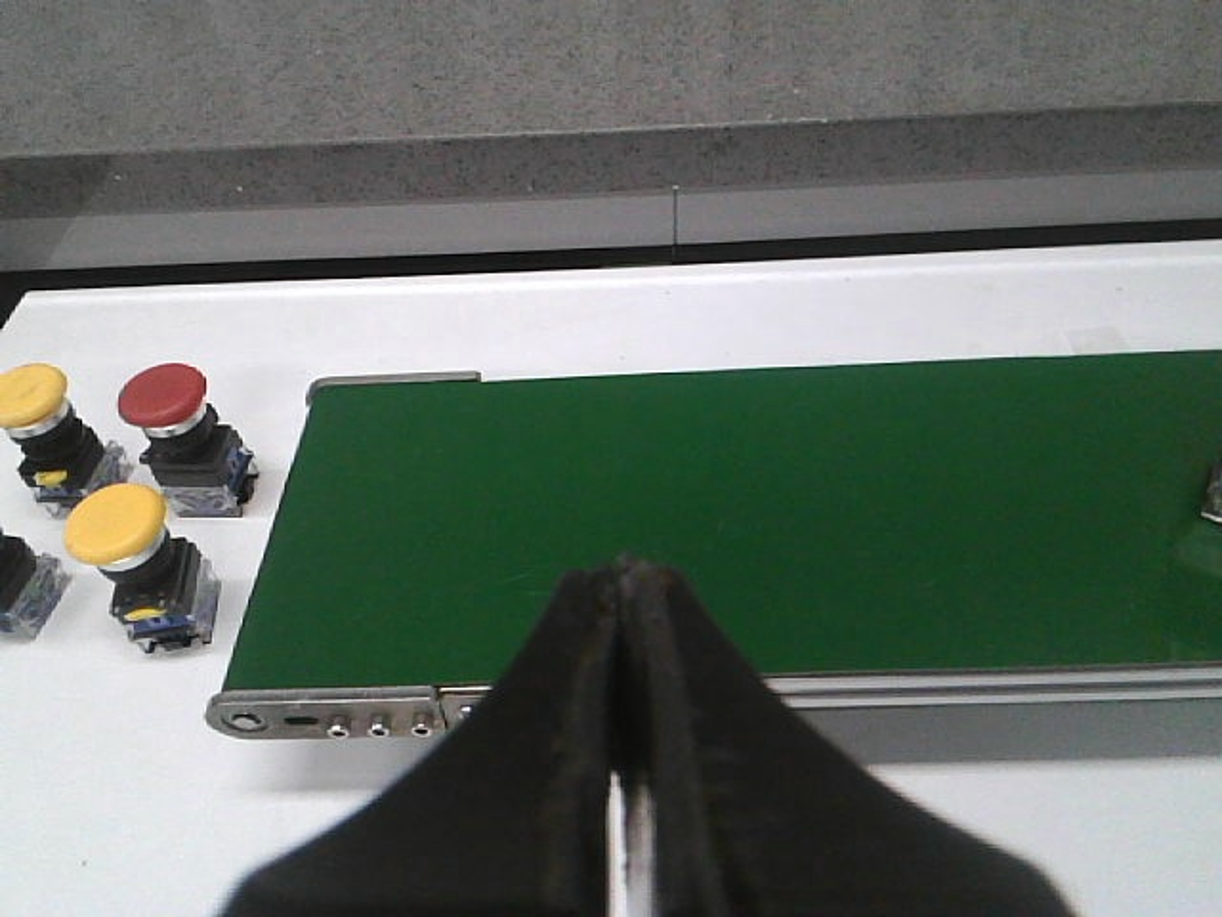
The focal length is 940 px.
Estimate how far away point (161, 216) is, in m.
0.560
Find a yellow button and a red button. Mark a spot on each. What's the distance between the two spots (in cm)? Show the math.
Yellow button: pixel (117, 524), depth ≈ 36.9 cm
Red button: pixel (159, 396), depth ≈ 41.8 cm
Offset in the image plane ≈ 5.1 cm
Depth offset = 41.8 − 36.9 = 4.9 cm
Total distance = √(offset in the image plane² + depth offset²) = √(5.1² + 4.9²) = 7.1 cm
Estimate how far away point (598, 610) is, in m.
0.098
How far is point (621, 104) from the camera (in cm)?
53.1
